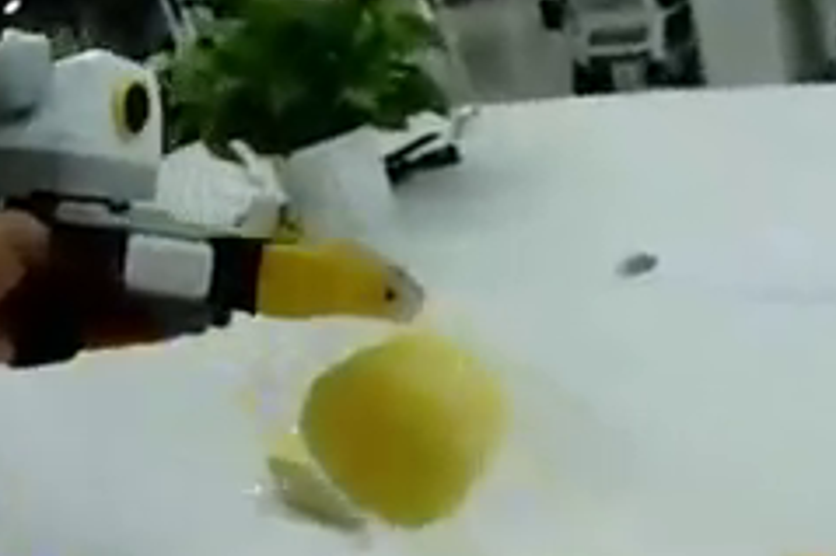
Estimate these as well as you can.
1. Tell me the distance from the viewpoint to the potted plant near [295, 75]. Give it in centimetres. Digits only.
87.0
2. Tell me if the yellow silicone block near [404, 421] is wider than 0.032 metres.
Yep.
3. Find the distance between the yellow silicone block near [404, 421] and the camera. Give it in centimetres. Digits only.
28.0
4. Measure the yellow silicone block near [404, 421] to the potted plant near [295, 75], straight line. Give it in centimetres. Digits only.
67.0
